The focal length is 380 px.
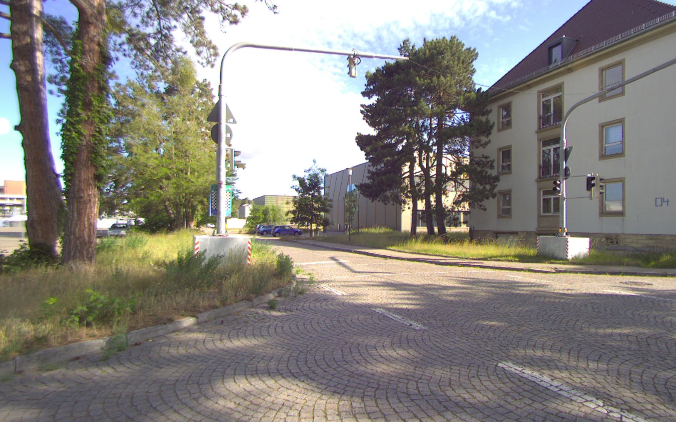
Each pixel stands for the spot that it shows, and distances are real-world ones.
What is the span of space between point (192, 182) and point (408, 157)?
2047 centimetres

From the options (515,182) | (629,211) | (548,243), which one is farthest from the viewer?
(515,182)

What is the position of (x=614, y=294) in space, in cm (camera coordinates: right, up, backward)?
(585, -169, -794)

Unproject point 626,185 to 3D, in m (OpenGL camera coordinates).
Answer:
(17.06, 1.43, -22.30)

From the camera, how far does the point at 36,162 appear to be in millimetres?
9097

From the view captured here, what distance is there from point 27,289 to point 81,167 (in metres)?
3.23

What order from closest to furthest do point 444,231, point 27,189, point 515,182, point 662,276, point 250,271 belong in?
point 250,271
point 27,189
point 662,276
point 515,182
point 444,231

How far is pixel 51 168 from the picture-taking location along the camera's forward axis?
31.6ft

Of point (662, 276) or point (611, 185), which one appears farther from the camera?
point (611, 185)

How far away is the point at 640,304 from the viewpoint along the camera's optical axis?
22.8ft

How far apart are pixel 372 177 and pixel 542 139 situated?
45.1 feet

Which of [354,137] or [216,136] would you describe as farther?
[354,137]

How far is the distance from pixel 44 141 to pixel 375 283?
8910mm

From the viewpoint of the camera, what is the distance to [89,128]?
8781 millimetres

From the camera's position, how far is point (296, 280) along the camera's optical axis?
8721 millimetres

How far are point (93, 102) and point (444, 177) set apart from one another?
77.4 feet

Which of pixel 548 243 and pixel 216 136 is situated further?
pixel 548 243

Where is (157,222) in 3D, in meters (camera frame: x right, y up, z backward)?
(-18.72, -1.22, -39.51)

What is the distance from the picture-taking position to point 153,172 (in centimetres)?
3840

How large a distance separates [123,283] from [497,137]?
102 ft

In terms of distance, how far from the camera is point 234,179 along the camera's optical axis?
128 ft

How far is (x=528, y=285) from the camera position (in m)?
9.08

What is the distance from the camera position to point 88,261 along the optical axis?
894cm
